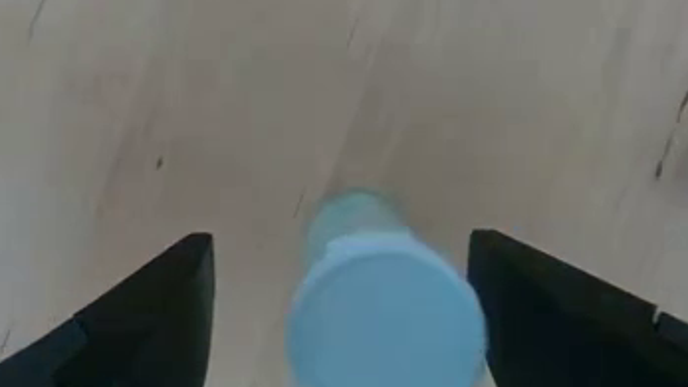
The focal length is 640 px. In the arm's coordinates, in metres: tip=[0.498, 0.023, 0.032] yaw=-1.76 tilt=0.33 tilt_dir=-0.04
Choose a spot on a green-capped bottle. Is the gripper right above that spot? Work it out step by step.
Green-capped bottle: at (383, 326)
Going straight down, the gripper lands at: (343, 267)
Error right in the image ≈ 0.004 m
Error up in the image ≈ -0.002 m
Image right, in the arm's axes = (cos(yaw), sin(yaw)) = (cos(-1.76), sin(-1.76)) = (-0.188, -0.982)
Image up, in the arm's axes = (-sin(yaw), cos(yaw)) = (0.982, -0.188)
Move = error right × image right + error up × image up = 0.004 × (-0.188, -0.982) + (-0.002) × (0.982, -0.188) = (-0.003, -0.004) m
Target = tip + move = (0.498, 0.023) + (-0.003, -0.004) = (0.495, 0.019) m
Distance to move = √((-0.003)² + (-0.004)²) = 0.005 m
Lined up (within 0.02 m)? 0.005 < 0.02, so yes
